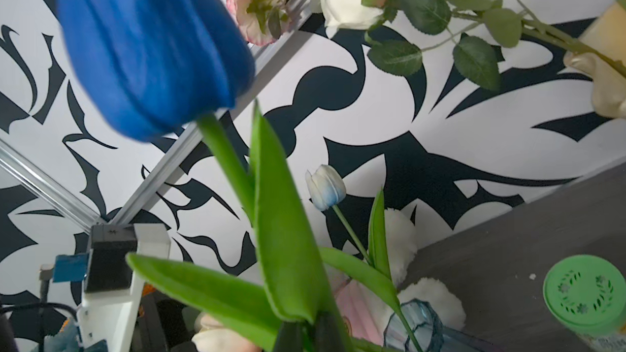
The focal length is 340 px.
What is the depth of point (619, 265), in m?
0.35
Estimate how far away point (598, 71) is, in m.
0.23
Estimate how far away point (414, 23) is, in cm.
27.7
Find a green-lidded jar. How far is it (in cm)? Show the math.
Location: (589, 299)
Edges: (574, 332), (624, 278)
Apparent size = √((624 - 574)² + (332 - 278)²) = 74 px
Physical size ≈ 6.0 cm
Depth = focal length · physical size / apparent size = 340 · 6.0 / 74 = 27.6 cm
